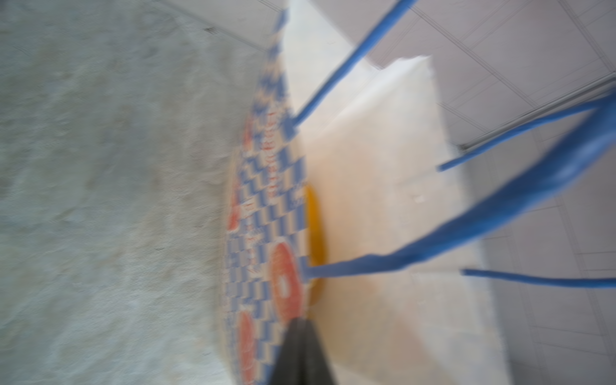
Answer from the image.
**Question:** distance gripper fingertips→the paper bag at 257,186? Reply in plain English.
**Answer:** The fingertips are 0.077 m from the paper bag at 257,186.

